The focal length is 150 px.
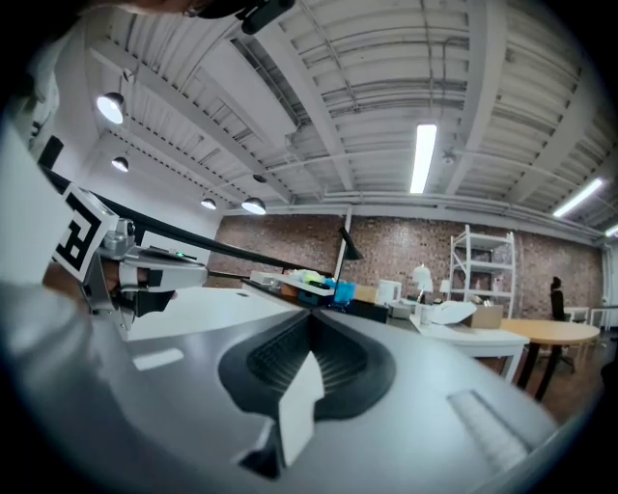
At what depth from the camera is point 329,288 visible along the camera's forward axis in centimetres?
83.9

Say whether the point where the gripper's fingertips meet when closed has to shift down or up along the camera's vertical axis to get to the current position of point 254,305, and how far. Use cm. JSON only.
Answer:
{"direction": "down", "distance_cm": 19.5}

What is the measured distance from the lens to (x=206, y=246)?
898 millimetres

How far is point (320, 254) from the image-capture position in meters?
3.318

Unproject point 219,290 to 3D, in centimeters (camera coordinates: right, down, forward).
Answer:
(-39.8, 21.9, 56.1)

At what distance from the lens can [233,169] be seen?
3.502 m

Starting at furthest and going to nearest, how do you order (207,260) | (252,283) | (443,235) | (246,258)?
(207,260) > (443,235) > (246,258) > (252,283)

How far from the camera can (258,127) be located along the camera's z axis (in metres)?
1.878

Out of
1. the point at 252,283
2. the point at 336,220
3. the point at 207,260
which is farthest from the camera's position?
the point at 207,260

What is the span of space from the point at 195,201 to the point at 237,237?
2.332 meters

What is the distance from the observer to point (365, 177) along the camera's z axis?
2735 millimetres

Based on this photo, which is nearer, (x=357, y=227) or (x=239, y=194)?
(x=357, y=227)

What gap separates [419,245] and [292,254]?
9.371 feet

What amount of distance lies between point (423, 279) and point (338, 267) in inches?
79.66

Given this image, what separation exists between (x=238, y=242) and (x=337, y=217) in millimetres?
3640

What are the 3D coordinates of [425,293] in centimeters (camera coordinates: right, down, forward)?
(180.2, 82.9, 187.2)

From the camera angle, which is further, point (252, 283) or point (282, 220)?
point (282, 220)

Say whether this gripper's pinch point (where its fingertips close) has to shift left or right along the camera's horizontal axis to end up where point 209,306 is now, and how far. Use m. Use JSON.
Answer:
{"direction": "left", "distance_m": 0.312}

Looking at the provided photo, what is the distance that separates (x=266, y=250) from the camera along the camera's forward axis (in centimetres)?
414.5

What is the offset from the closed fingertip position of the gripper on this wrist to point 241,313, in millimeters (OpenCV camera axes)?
(-214, 179, 310)

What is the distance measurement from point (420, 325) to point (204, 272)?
2.970 ft

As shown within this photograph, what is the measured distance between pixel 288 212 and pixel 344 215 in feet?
5.520

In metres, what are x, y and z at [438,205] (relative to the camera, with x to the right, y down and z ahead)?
(2.576, -0.706, 2.333)

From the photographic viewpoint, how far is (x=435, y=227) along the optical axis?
2.319 m

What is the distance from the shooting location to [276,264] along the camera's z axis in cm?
154.0

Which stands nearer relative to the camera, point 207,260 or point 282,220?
point 282,220

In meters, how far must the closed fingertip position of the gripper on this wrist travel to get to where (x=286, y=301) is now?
0.809
